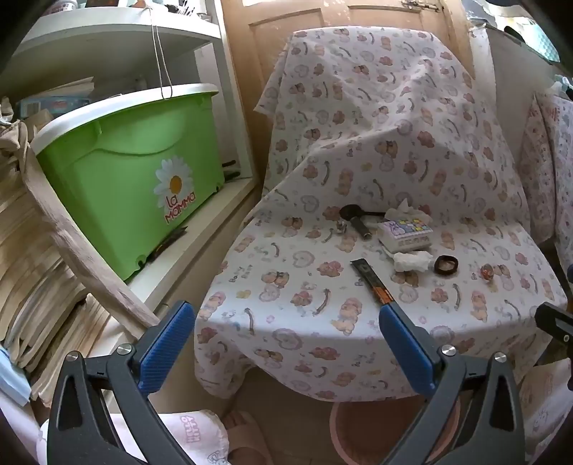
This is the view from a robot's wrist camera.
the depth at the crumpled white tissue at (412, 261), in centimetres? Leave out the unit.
24.0
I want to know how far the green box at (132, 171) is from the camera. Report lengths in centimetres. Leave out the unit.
27.1
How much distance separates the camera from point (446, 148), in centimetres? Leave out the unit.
26.5
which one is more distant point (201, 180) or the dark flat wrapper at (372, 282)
point (201, 180)
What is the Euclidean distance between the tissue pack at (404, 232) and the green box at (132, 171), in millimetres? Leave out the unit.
411
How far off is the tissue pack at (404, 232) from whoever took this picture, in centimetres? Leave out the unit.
26.8
